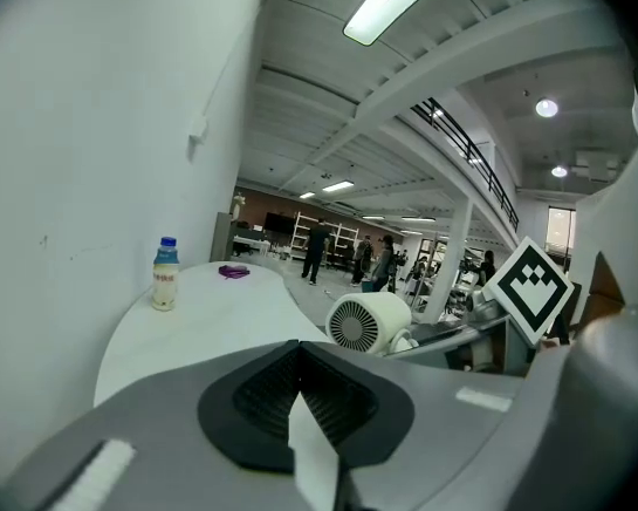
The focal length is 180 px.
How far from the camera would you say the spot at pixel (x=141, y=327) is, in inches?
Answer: 10.7 inches
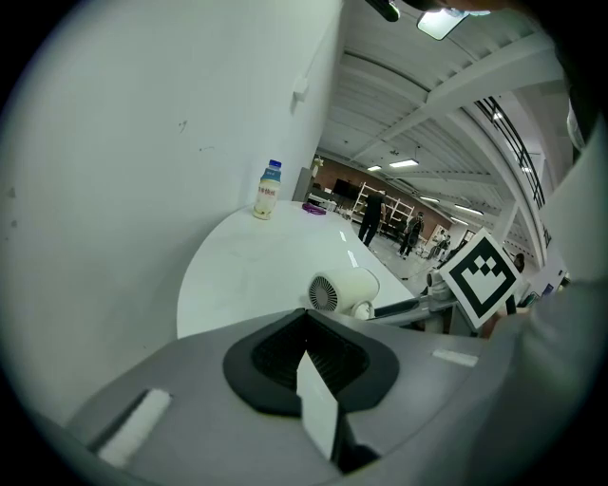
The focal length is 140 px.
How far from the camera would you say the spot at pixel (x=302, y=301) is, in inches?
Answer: 9.1 inches
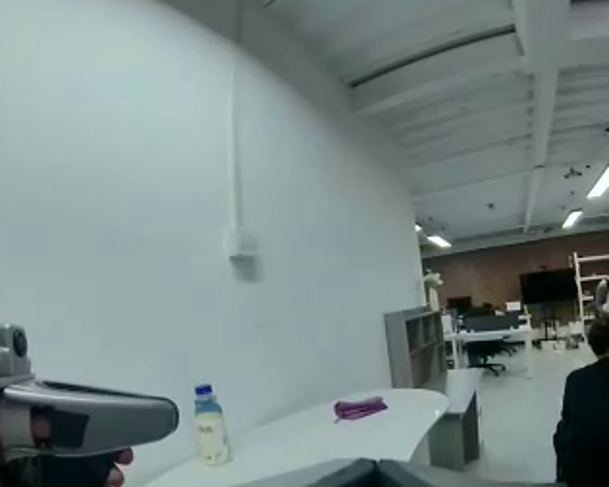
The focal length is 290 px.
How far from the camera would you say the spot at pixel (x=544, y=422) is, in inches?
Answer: 66.7 inches
